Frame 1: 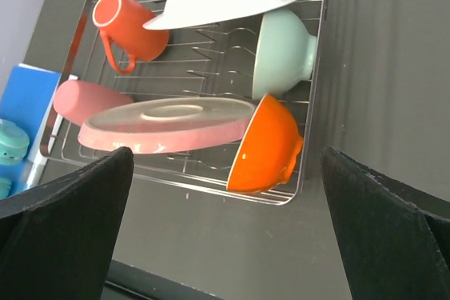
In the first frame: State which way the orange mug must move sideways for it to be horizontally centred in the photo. Right
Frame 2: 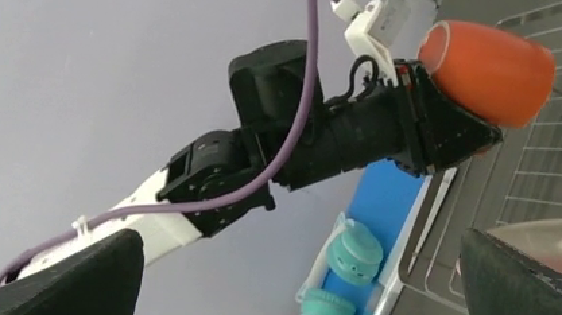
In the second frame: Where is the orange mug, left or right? Right
